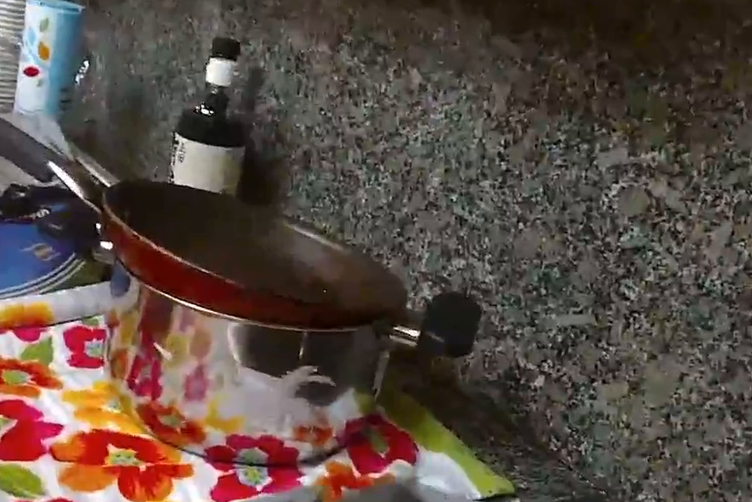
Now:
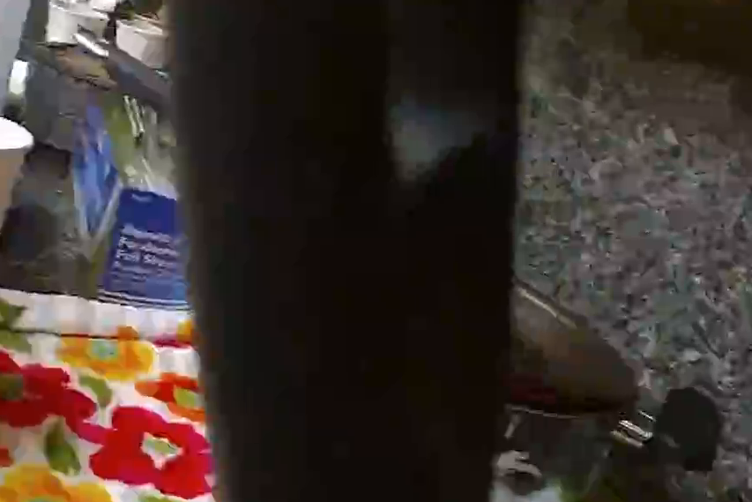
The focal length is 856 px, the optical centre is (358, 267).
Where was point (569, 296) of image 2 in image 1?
[352, 230]
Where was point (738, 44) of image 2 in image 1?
out of view
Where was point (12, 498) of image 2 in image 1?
out of view
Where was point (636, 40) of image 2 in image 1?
out of view
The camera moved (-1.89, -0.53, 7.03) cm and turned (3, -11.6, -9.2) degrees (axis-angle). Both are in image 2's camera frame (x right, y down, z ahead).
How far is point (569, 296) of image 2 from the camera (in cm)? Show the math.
Match in image 1: (352, 230)
Lens distortion: small
Without the rotation = (352, 230) rotated by (-3, 11.6, 9.2) degrees = (529, 288)
Disparity in x = 529 - 569 = -40 px
Pixels from centre = 529 - 358 = 171 px
Depth = (focal length * move right - pixels from centre * move ahead) / disparity = (856 * (-1.89) - 171 * 7.03) / (-40) = (-1617.84 - 1202.13) / (-40) = -2819.97 / (-40) = 70.5 cm
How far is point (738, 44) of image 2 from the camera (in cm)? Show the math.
Match in image 1: out of view, so can't triangulate
Depth: about 59.8 cm
